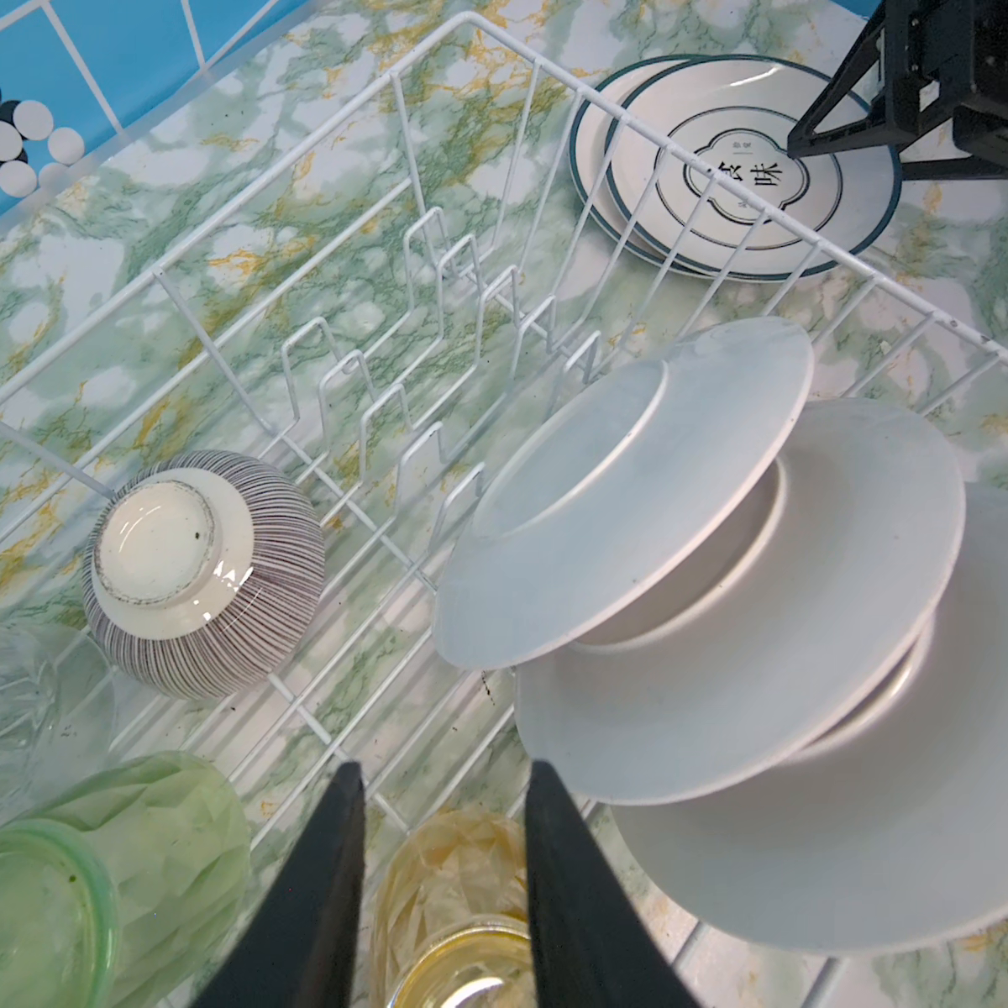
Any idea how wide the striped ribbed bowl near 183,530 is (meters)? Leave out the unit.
0.099
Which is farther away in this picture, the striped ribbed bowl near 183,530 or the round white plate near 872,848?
striped ribbed bowl
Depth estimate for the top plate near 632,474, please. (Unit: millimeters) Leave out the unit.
176
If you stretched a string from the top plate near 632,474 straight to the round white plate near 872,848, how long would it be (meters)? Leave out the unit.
0.110
